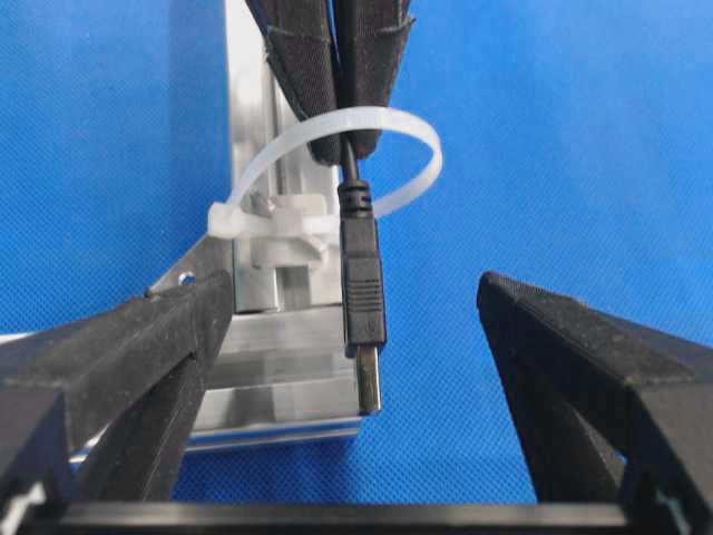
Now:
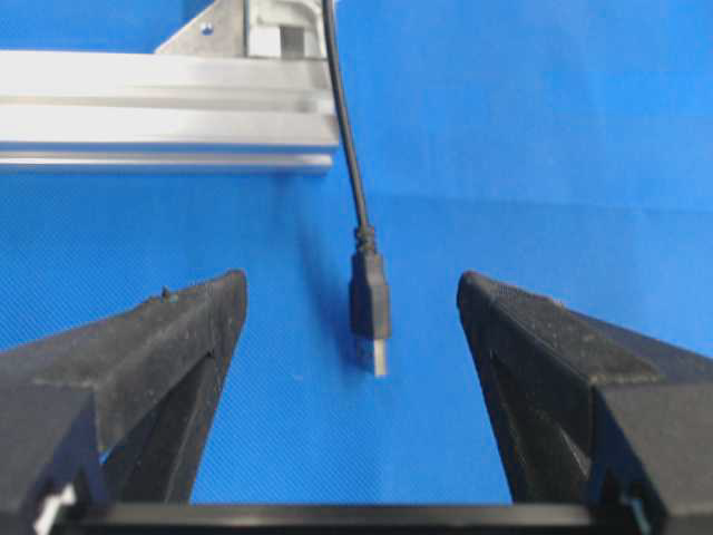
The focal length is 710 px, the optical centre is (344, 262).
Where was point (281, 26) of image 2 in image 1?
[279, 267]
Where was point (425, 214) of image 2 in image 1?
[493, 481]
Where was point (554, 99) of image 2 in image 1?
[643, 301]
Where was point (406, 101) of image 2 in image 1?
[452, 327]
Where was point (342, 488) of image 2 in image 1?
out of view
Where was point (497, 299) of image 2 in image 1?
on the gripper
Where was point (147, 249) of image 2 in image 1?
out of view
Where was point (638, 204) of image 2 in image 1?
out of view
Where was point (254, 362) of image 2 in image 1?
out of view
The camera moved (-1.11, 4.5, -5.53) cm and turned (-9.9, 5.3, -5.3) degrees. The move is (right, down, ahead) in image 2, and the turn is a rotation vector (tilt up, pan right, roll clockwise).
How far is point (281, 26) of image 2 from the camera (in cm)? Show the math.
Match in image 1: (279, 267)
Lens distortion: small
Corrected for the turn = (279, 267) rotated by (9.9, -5.3, 5.3) degrees = (216, 133)
Parallax in y = 133 - 26 = 107 px
Pixels from centre = 133 - 262 = -129 px
Depth = (focal length × move down - pixels from centre × move ahead) / parallax = (710 × 4.5 - (-129) × (-5.53)) / 107 = (3195 - 713.37) / 107 = 2481.63 / 107 = 23.2 cm
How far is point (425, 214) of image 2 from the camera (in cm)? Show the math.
Match in image 1: (493, 481)
Lens distortion: small
Corrected for the turn = (493, 481) rotated by (9.9, -5.3, 5.3) degrees = (407, 359)
Parallax in y = 359 - 214 = 145 px
Pixels from centre = 359 - 262 = 97 px
Depth = (focal length × move down - pixels from centre × move ahead) / parallax = (710 × 4.5 - 97 × (-5.53)) / 145 = (3195 - (-536.41)) / 145 = 3731.41 / 145 = 25.7 cm
